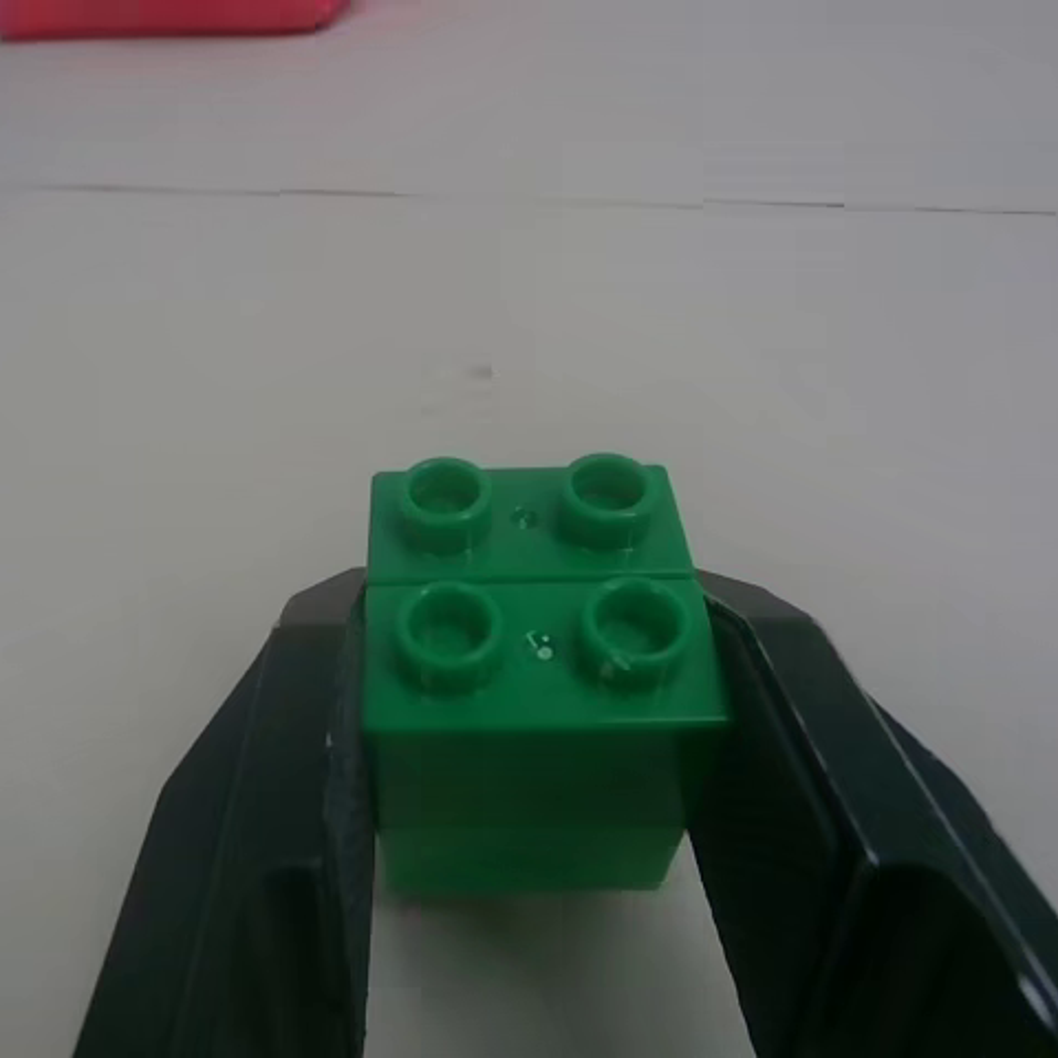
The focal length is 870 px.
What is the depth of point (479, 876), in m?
0.087
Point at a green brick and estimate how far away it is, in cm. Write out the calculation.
Pixel: (536, 673)
Opposite edges: (369, 741), (722, 728)
Size in the image = sqrt((722 - 369)^2 + (741 - 728)^2) = 353 px
Actual size ≈ 2.9 cm
Distance = focal length * actual size / size in the image = 870 * 2.9 / 353 = 7.1 cm
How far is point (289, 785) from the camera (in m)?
0.061
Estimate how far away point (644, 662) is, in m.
0.071
